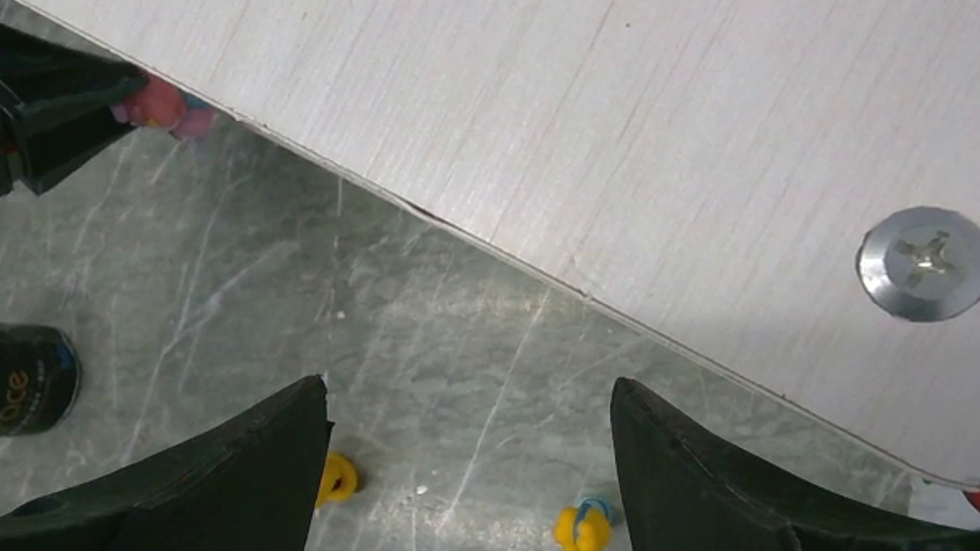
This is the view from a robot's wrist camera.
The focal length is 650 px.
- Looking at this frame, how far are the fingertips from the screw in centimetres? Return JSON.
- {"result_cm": 10.1}
